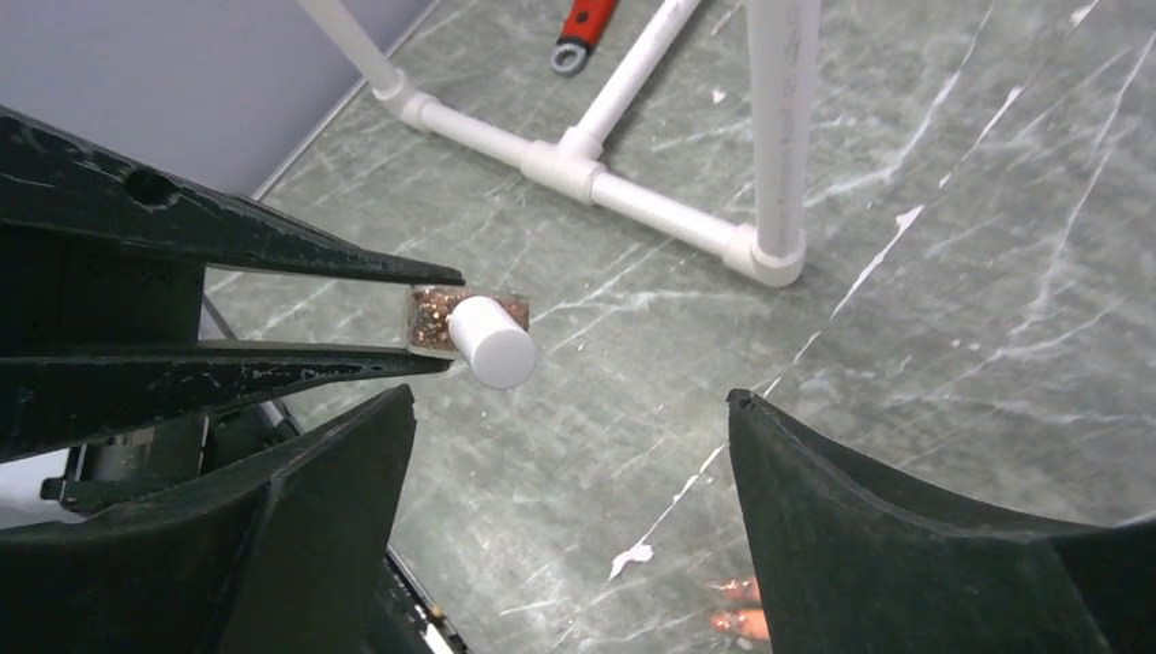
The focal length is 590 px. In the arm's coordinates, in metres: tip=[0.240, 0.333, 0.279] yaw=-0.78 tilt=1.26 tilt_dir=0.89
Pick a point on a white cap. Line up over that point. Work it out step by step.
White cap: at (495, 344)
Where the gripper would land: (707, 496)
Error right in the image ≈ -0.010 m
Error up in the image ≈ 0.009 m
Image right, in the arm's axes = (cos(yaw), sin(yaw)) = (cos(-0.78), sin(-0.78)) = (0.711, -0.703)
Image up, in the arm's axes = (-sin(yaw), cos(yaw)) = (0.703, 0.711)
Move = error right × image right + error up × image up = -0.010 × (0.711, -0.703) + 0.009 × (0.703, 0.711) = (-0.001, 0.013) m
Target = tip + move = (0.240, 0.333) + (-0.001, 0.013) = (0.239, 0.346) m
Length of the move = √((-0.001)² + 0.013²) = 0.013 m
Already lined up (within 0.02 m)? 0.013 < 0.02, so yes
